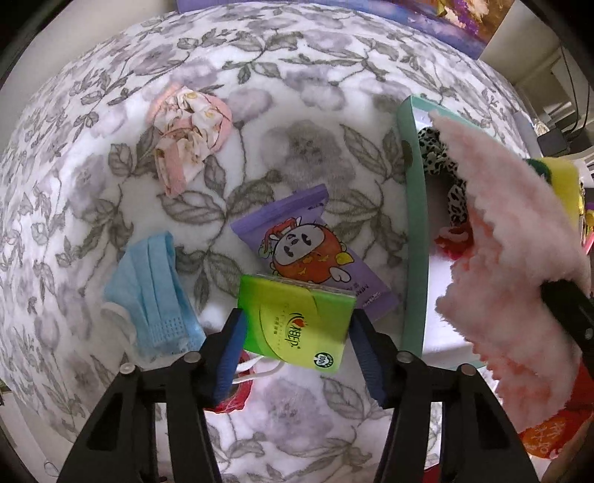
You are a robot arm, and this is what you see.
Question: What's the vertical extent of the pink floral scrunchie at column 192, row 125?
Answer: about 0.031 meters

